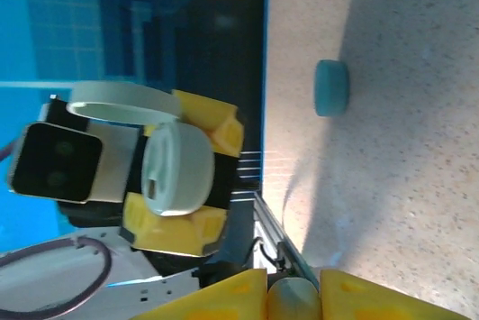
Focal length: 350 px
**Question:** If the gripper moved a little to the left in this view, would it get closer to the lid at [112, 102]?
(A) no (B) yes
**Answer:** (B) yes

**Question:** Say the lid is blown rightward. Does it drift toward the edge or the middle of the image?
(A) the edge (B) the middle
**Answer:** (B) the middle

